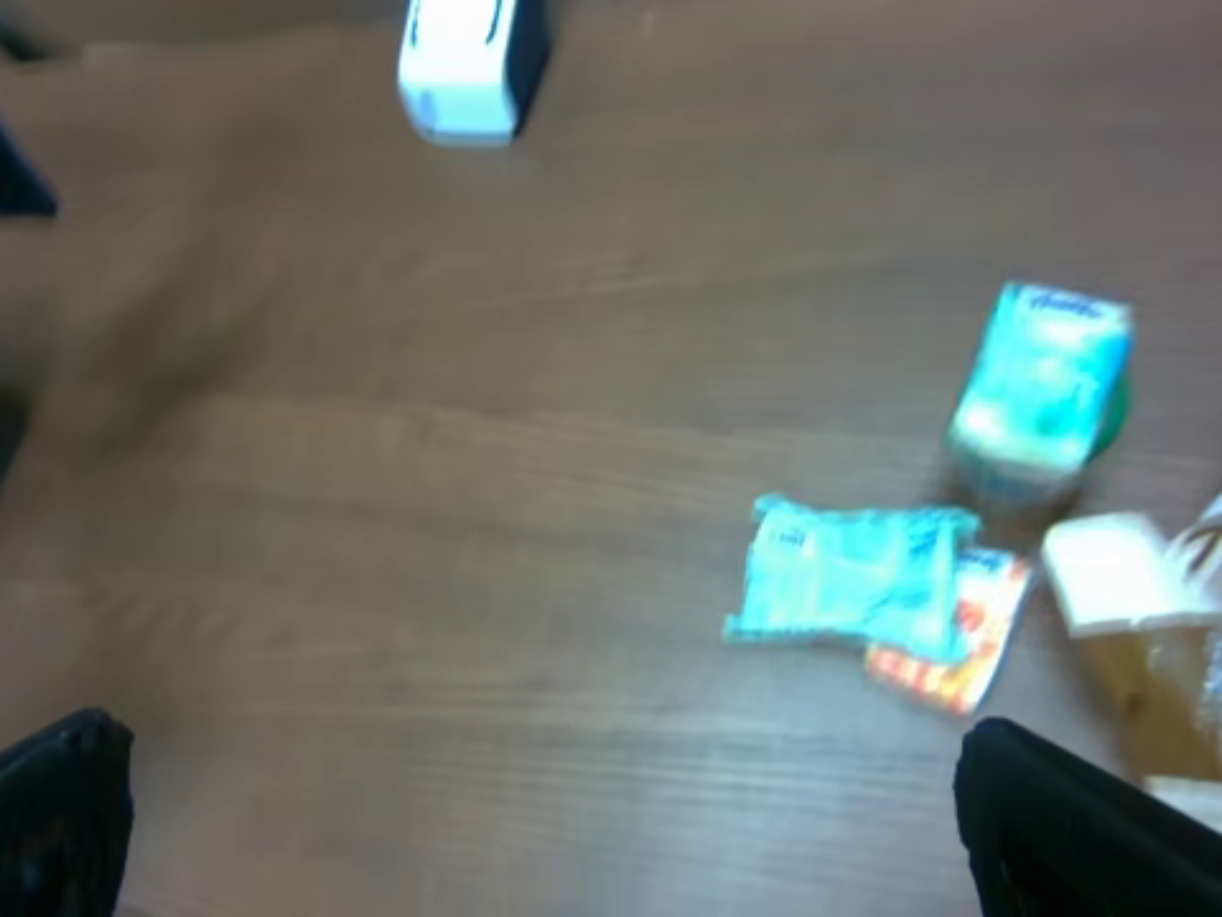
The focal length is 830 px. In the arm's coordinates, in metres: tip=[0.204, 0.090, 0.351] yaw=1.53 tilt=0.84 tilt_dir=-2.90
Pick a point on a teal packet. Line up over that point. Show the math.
Teal packet: pixel (851, 571)
Where the gripper would land: (778, 774)
Error right in the image ≈ 0.044 m
Error up in the image ≈ 0.092 m
Image right, in the arm's axes = (cos(yaw), sin(yaw)) = (cos(1.53), sin(1.53)) = (0.041, 0.999)
Image up, in the arm's axes = (-sin(yaw), cos(yaw)) = (-0.999, 0.041)
Move = error right × image right + error up × image up = 0.044 × (0.041, 0.999) + 0.092 × (-0.999, 0.041) = (-0.090, 0.048) m
New position = tip + move = (0.204, 0.090) + (-0.090, 0.048) = (0.114, 0.138) m
Distance to move = √((-0.090)² + 0.048²) = 0.102 m
Already lined up (within 0.02 m)? 0.102 ≥ 0.02, so no
